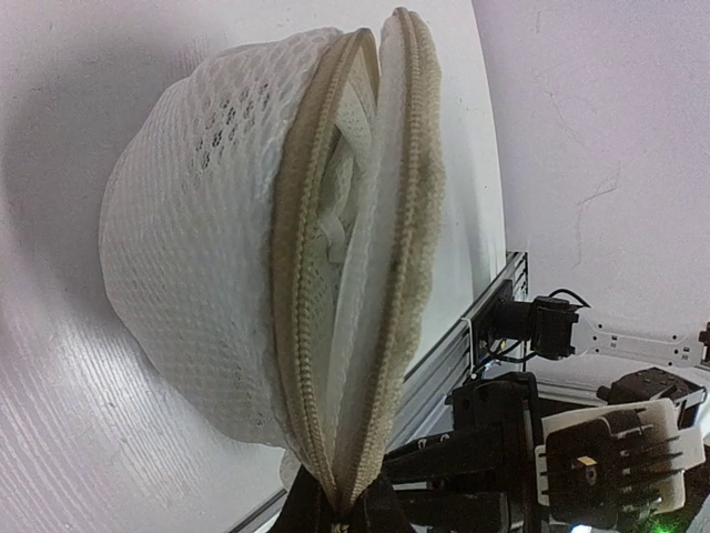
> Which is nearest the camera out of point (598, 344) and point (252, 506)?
Point (252, 506).
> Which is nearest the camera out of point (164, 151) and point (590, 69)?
Point (164, 151).
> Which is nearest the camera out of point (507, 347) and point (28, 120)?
Point (28, 120).
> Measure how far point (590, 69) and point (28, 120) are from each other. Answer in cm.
About 73.9 cm.
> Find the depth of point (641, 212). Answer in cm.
About 52.8 cm.
